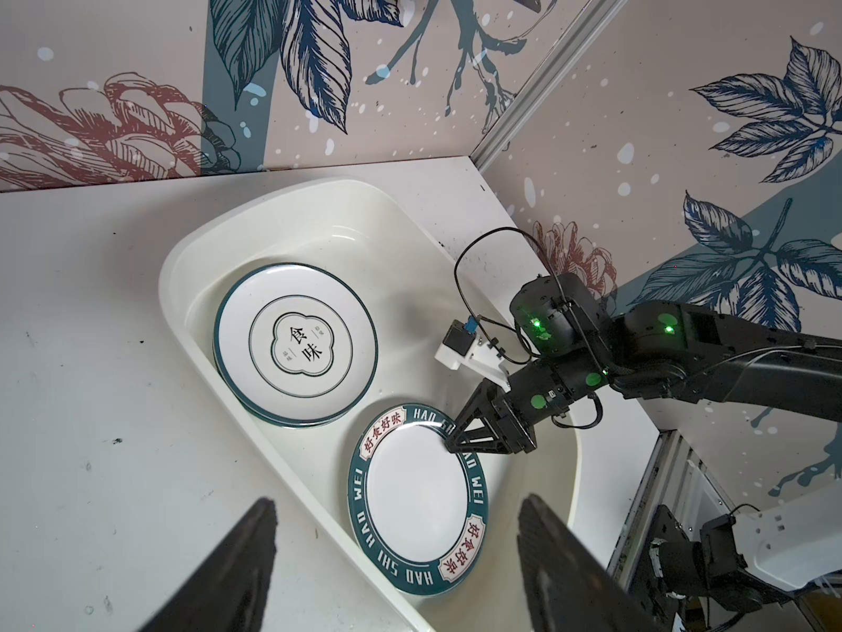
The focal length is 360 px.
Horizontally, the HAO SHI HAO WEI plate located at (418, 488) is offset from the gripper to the right.
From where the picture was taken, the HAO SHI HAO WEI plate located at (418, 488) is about 41 centimetres away.
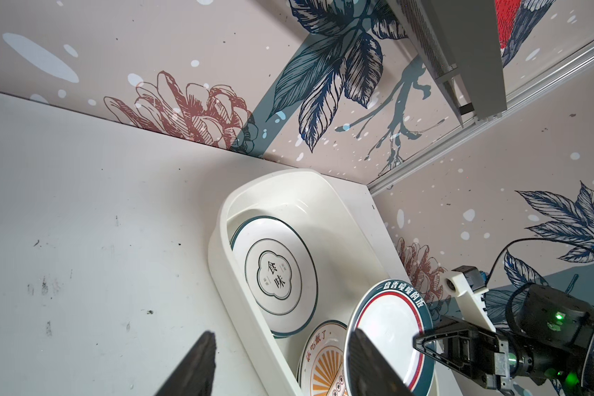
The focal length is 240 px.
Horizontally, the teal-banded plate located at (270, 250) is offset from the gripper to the left.
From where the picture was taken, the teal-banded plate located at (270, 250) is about 41 centimetres away.
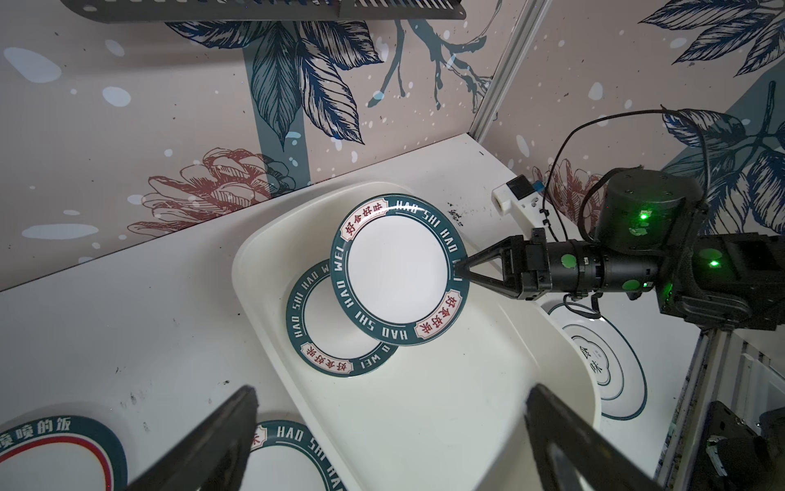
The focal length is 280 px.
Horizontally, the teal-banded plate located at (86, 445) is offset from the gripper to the left.
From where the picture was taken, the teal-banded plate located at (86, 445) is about 29 centimetres away.
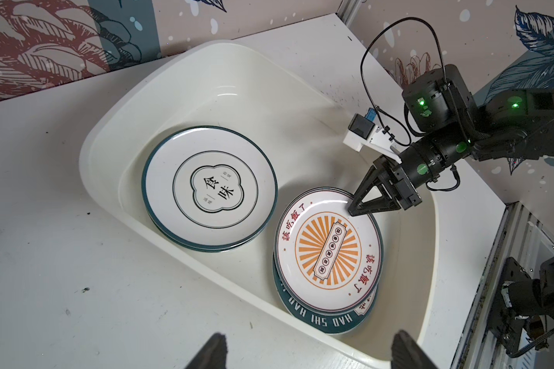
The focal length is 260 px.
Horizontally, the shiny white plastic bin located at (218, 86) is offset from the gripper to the left.
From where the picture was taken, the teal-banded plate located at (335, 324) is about 38 centimetres away.
